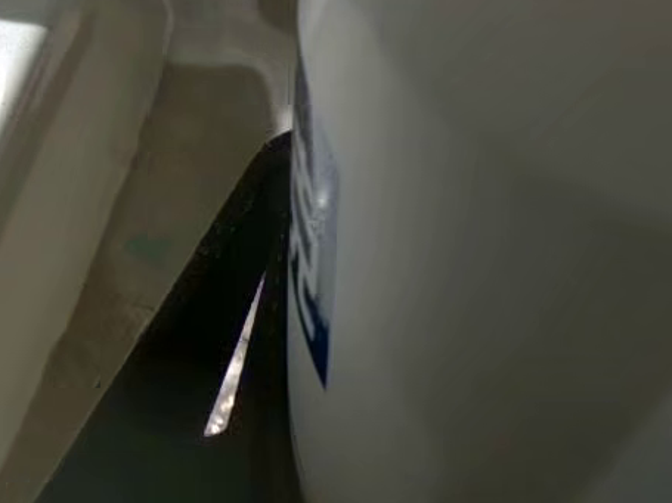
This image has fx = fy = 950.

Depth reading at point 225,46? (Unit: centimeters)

75.4

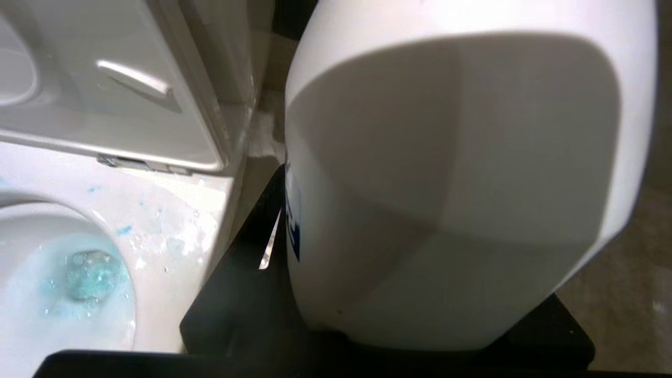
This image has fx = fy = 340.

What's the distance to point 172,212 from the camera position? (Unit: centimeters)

39.2

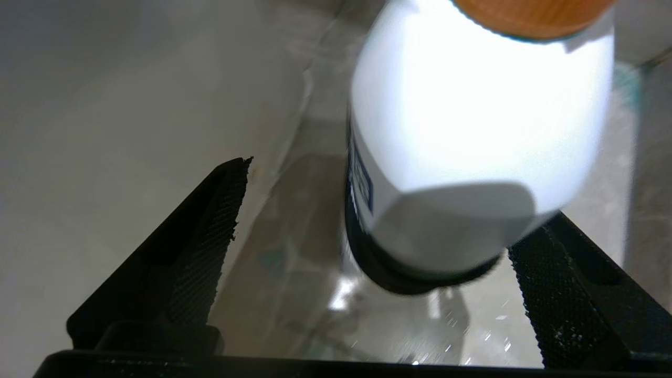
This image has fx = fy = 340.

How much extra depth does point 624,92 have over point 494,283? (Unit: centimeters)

5.8

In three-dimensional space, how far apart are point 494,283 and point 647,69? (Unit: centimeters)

27.4

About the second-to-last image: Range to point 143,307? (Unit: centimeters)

36.7

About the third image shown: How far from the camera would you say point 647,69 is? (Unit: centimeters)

33.6

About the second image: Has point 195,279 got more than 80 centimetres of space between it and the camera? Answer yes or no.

No.

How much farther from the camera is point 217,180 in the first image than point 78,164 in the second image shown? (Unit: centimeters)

34.4

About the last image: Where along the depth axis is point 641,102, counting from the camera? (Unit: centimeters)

32.9

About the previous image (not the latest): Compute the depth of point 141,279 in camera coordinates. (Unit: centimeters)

37.2

